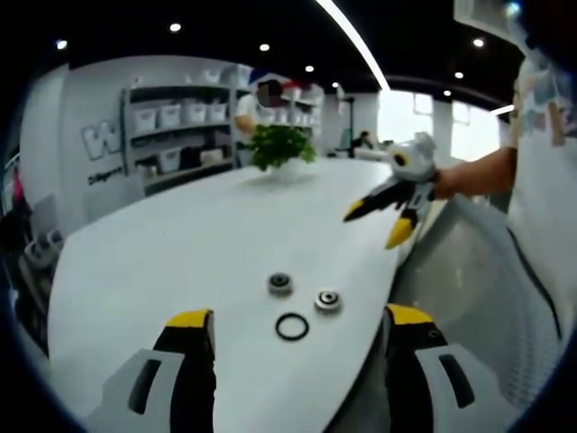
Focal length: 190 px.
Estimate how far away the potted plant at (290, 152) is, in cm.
92.3
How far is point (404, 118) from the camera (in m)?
3.859
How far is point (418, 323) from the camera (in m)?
0.076
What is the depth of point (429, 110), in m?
3.444
